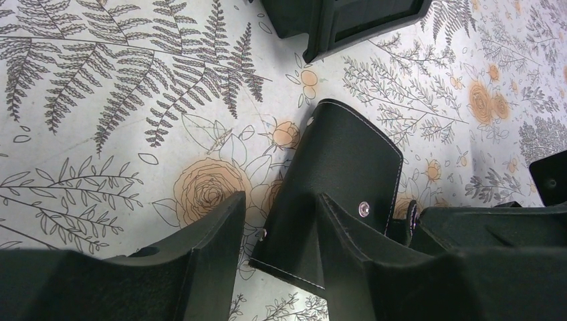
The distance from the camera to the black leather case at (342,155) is sixteen centimetres.
